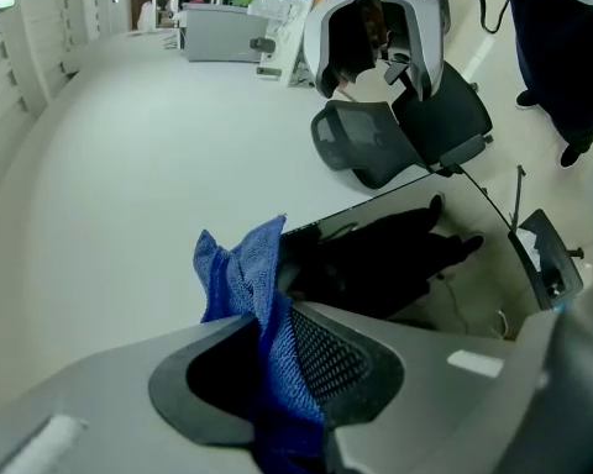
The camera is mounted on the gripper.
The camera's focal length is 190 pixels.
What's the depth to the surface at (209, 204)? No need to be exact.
60 cm.
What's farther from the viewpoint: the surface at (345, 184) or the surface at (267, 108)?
The surface at (267, 108) sits farther back.
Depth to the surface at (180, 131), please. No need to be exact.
It's about 70 cm away.
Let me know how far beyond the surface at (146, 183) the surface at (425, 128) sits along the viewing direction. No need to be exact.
It's 39 cm farther away.
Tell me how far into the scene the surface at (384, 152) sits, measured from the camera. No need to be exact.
That's 90 cm.
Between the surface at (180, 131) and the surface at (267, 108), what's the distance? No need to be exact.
Roughly 58 cm.
